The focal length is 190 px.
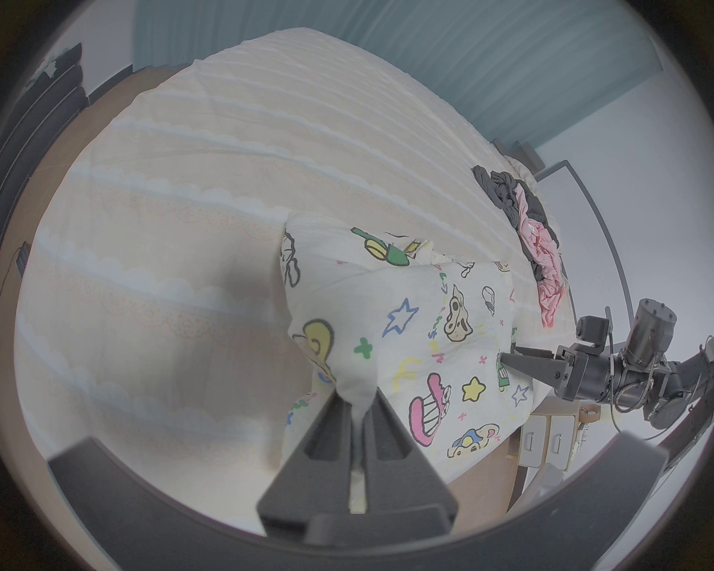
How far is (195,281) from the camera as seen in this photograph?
0.10 m

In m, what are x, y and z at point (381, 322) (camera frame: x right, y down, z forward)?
(0.012, 0.017, 0.090)

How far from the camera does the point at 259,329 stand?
115 mm

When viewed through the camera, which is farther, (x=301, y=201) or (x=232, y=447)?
(x=301, y=201)

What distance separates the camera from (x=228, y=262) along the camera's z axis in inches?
4.60

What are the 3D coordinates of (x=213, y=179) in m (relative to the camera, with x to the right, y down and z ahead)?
(-0.118, -0.089, 0.126)

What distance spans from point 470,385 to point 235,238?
0.675 ft

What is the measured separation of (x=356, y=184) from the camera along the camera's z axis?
0.19 metres

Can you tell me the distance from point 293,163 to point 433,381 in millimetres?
220

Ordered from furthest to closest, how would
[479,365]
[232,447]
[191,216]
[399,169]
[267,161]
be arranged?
[399,169], [267,161], [479,365], [191,216], [232,447]

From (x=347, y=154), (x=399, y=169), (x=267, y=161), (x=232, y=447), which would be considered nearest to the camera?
(x=232, y=447)

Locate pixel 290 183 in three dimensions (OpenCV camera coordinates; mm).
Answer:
(-59, -93, 157)

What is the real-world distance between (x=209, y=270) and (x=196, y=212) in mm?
50

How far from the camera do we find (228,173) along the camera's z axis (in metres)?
0.13

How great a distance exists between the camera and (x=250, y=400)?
0.323ft

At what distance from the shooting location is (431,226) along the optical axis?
0.23m

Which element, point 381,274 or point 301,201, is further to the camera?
point 301,201

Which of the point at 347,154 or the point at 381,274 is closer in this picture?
the point at 381,274

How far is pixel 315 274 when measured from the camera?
0.09 m

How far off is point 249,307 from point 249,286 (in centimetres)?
1.5

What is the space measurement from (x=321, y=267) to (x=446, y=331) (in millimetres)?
104

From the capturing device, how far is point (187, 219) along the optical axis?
10.9 cm

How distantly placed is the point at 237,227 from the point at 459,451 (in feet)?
0.80
